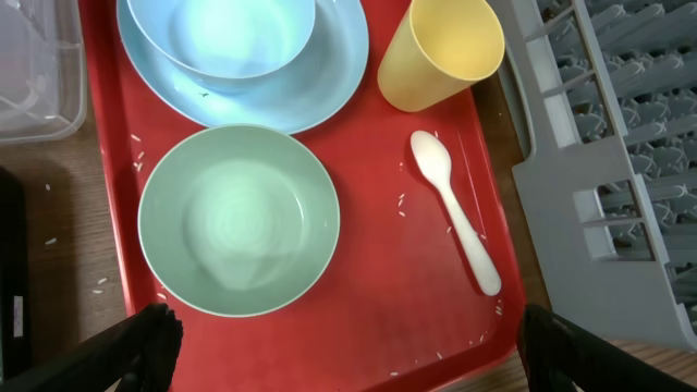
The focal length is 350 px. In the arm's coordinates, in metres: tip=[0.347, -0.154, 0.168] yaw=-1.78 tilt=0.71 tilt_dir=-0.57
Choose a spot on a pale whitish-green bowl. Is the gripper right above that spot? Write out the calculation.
Pale whitish-green bowl: at (237, 212)
Where the gripper would land: (284, 290)
Gap right in the image ≈ -0.033 m
Gap up in the image ≈ 0.053 m
Image right, in the arm's axes = (cos(yaw), sin(yaw)) = (cos(-1.78), sin(-1.78)) = (-0.208, -0.978)
Image up, in the arm's axes = (-sin(yaw), cos(yaw)) = (0.978, -0.208)
Move = gap right × image right + gap up × image up = -0.033 × (-0.208, -0.978) + 0.053 × (0.978, -0.208) = (0.059, 0.021) m
Goal = tip + move = (0.347, -0.154) + (0.059, 0.021) = (0.406, -0.133) m
Distance to move = √(0.059² + 0.021²) = 0.063 m
Lined up (within 0.02 m)? 0.063 ≥ 0.02, so no
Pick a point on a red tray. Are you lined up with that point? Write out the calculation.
Red tray: at (395, 314)
Where the gripper would land: (284, 290)
Gap right in the image ≈ 0.094 m
Gap up in the image ≈ -0.022 m
Image right, in the arm's axes = (cos(yaw), sin(yaw)) = (cos(-1.78), sin(-1.78)) = (-0.208, -0.978)
Image up, in the arm's axes = (-sin(yaw), cos(yaw)) = (0.978, -0.208)
Move = gap right × image right + gap up × image up = 0.094 × (-0.208, -0.978) + (-0.022) × (0.978, -0.208) = (-0.041, -0.087) m
Goal = tip + move = (0.347, -0.154) + (-0.041, -0.087) = (0.306, -0.241) m
Distance to move = √((-0.041)² + (-0.087)²) = 0.096 m
Lined up (within 0.02 m)? 0.096 ≥ 0.02, so no
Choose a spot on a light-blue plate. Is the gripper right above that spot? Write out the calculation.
Light-blue plate: at (308, 88)
Where the gripper would land: (284, 290)
Gap right in the image ≈ 0.017 m
Gap up in the image ≈ 0.158 m
Image right, in the arm's axes = (cos(yaw), sin(yaw)) = (cos(-1.78), sin(-1.78)) = (-0.208, -0.978)
Image up, in the arm's axes = (-sin(yaw), cos(yaw)) = (0.978, -0.208)
Move = gap right × image right + gap up × image up = 0.017 × (-0.208, -0.978) + 0.158 × (0.978, -0.208) = (0.151, -0.049) m
Goal = tip + move = (0.347, -0.154) + (0.151, -0.049) = (0.498, -0.203) m
Distance to move = √(0.151² + (-0.049)²) = 0.159 m
Lined up (within 0.02 m)? 0.159 ≥ 0.02, so no
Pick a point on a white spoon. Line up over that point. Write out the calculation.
White spoon: at (431, 156)
Where the gripper would land: (284, 290)
Gap right in the image ≈ 0.126 m
Gap up in the image ≈ 0.111 m
Image right, in the arm's axes = (cos(yaw), sin(yaw)) = (cos(-1.78), sin(-1.78)) = (-0.208, -0.978)
Image up, in the arm's axes = (-sin(yaw), cos(yaw)) = (0.978, -0.208)
Move = gap right × image right + gap up × image up = 0.126 × (-0.208, -0.978) + 0.111 × (0.978, -0.208) = (0.082, -0.146) m
Goal = tip + move = (0.347, -0.154) + (0.082, -0.146) = (0.429, -0.300) m
Distance to move = √(0.082² + (-0.146)²) = 0.167 m
Lined up before the move (within 0.02 m)? 0.167 ≥ 0.02, so no
